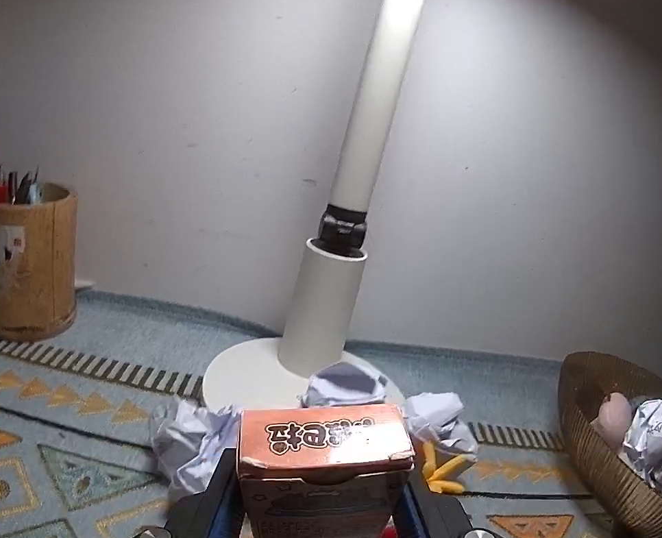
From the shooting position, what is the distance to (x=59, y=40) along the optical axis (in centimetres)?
29.7

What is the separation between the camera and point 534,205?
1.206 feet

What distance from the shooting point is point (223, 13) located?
12.11 inches

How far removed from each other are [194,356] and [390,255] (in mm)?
193

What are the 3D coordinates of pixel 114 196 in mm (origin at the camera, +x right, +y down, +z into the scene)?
(-195, -74, 349)

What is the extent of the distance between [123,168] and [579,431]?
17.13 inches

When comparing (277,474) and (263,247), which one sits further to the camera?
(263,247)

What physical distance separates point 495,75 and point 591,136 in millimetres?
116

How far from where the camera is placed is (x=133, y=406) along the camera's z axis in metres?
0.261

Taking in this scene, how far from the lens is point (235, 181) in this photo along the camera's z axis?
35.4 centimetres

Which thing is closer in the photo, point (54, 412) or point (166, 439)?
point (166, 439)

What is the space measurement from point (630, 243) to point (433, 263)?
0.774 ft

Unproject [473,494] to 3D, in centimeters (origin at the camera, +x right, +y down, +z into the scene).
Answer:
(10.3, 15.4, 25.3)

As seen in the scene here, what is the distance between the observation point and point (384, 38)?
25.2 centimetres

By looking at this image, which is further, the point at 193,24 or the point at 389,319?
the point at 389,319

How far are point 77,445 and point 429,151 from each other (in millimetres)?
349

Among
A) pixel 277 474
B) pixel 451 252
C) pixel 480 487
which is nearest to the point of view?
pixel 277 474

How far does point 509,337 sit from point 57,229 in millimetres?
435

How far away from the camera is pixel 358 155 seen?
0.280 meters

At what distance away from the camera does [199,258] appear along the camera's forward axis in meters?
0.372

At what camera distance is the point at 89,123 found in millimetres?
326

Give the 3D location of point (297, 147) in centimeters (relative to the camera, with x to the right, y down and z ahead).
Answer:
(-2.7, -10.4, 34.8)

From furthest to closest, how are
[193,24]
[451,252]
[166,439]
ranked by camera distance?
[451,252]
[193,24]
[166,439]
